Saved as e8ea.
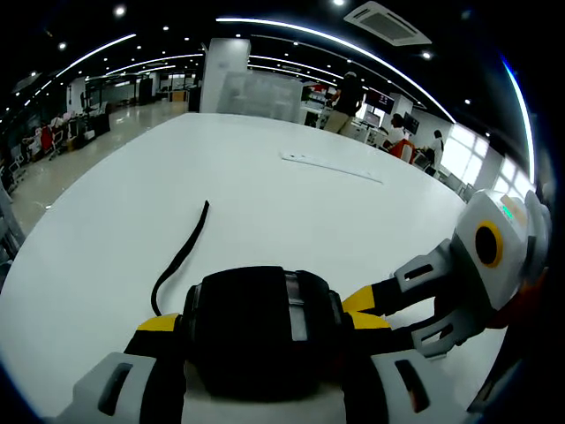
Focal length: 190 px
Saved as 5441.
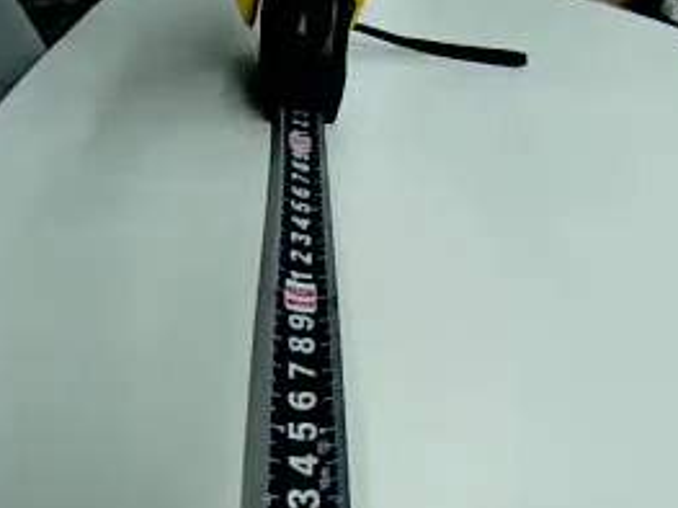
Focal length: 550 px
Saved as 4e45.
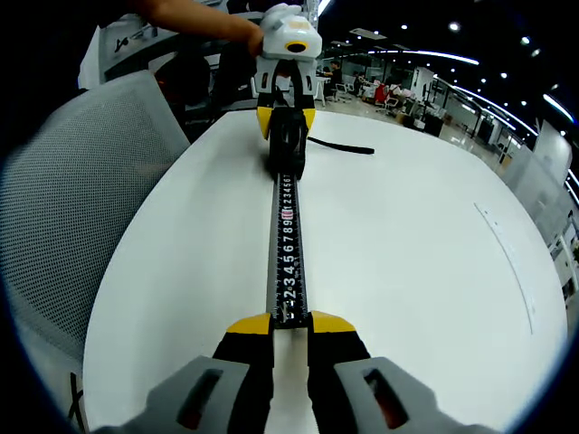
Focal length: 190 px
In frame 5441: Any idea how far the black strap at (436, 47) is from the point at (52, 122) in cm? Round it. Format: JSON {"answer_cm": 26}
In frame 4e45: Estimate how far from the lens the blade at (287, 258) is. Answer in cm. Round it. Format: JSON {"answer_cm": 15}
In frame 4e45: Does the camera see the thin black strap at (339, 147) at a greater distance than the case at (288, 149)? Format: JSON {"answer": true}
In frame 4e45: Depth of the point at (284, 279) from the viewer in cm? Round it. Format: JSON {"answer_cm": 14}
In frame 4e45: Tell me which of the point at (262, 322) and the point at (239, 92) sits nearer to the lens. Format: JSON {"answer": "point at (262, 322)"}
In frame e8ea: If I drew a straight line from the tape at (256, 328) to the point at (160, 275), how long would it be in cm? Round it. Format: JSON {"answer_cm": 13}
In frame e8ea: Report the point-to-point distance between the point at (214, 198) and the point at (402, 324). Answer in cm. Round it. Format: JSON {"answer_cm": 28}
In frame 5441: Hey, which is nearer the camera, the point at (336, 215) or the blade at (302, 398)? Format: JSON {"answer": "blade at (302, 398)"}
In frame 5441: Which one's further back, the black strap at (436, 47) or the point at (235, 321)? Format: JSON {"answer": "black strap at (436, 47)"}
